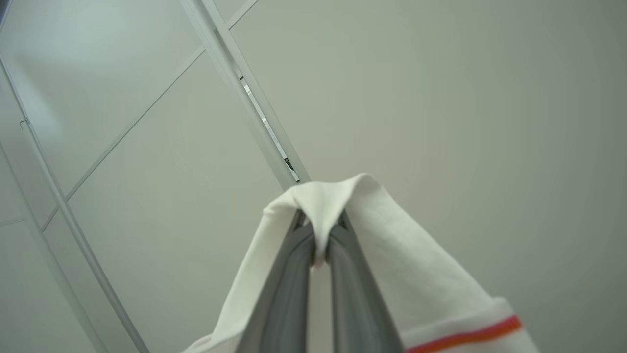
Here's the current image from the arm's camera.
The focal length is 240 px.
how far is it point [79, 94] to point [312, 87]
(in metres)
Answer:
approx. 0.656 metres
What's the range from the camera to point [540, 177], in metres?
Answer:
approx. 0.369 metres
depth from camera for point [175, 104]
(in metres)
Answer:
approx. 0.542 metres
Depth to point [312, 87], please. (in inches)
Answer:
approx. 17.7 inches
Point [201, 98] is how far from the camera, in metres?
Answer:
approx. 0.519 metres
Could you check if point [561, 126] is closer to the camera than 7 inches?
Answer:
no
